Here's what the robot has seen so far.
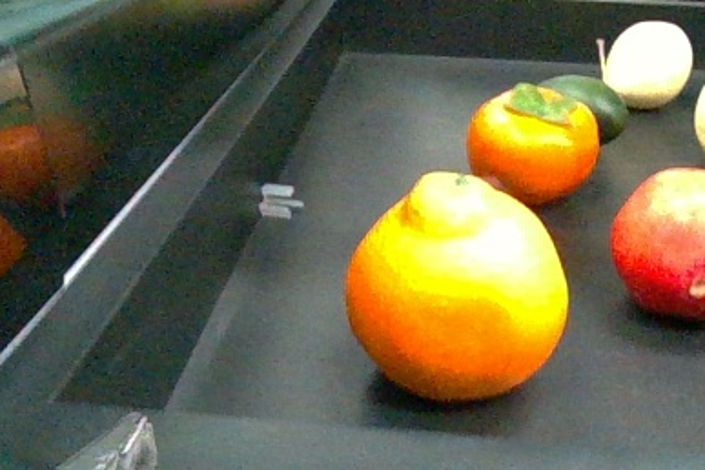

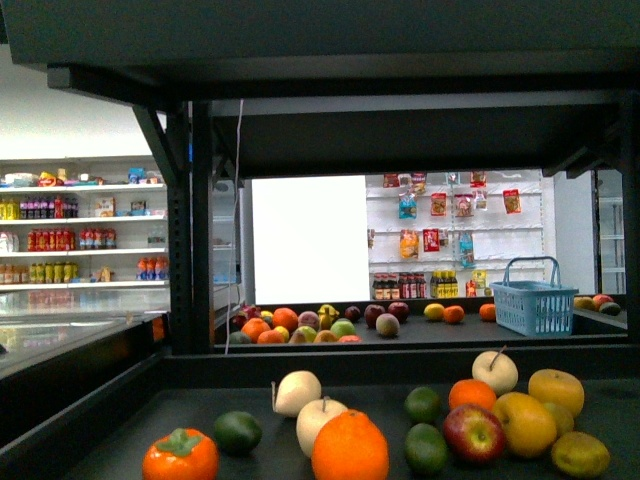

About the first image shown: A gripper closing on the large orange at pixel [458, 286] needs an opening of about 9cm.
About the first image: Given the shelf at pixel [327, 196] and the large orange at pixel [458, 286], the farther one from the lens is the shelf.
